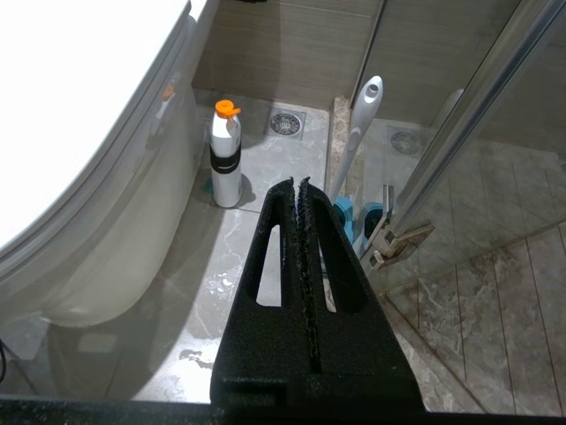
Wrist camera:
Could you tell me how far apart pixel (515,356) and the orange cap at (224,108) really are (cm)? Reply in plain English.
About 69.8 centimetres.

Straight-line distance, pixel (55,383) to the toilet brush at (361,127) (cm)? Reply in plain English.
65.6 centimetres or so.

What's the camera's distance to the orange cap at (224,108) (cm)? Reply in plain English.
Depth: 63.8 centimetres.

